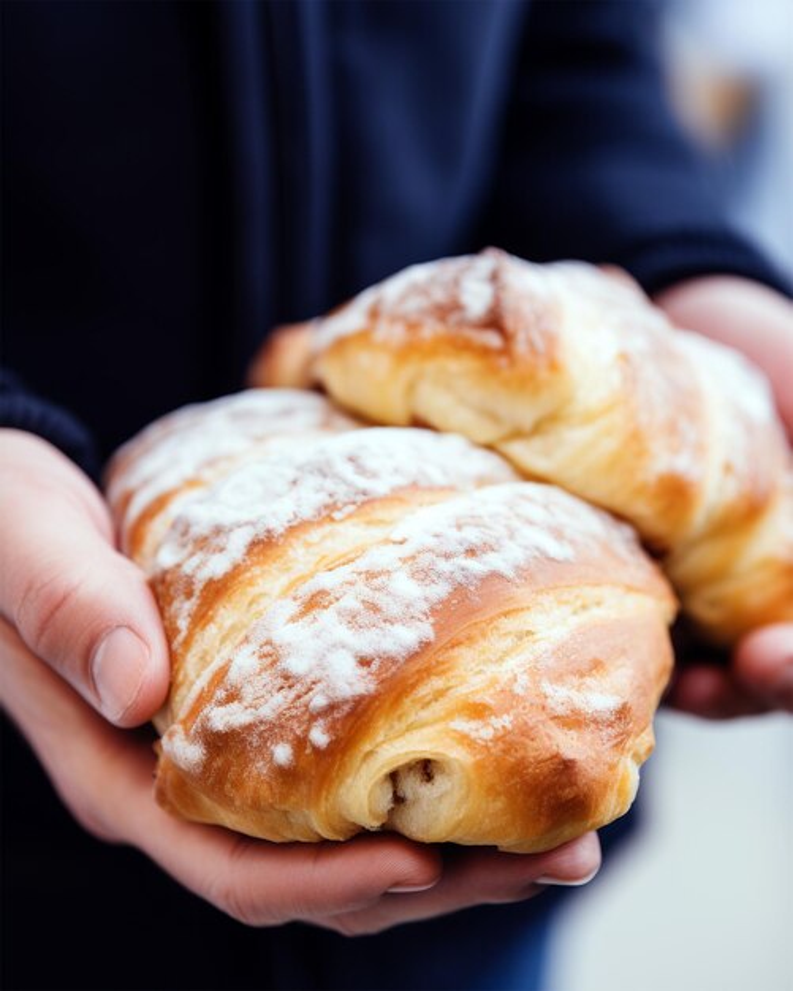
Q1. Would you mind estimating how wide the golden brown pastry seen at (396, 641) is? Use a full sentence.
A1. A gripper closing on the golden brown pastry seen at (396, 641) needs an opening of about 10.3cm.

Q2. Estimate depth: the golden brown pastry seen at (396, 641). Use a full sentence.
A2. The estimated depth of the golden brown pastry seen at (396, 641) from the camera is 29.2cm.

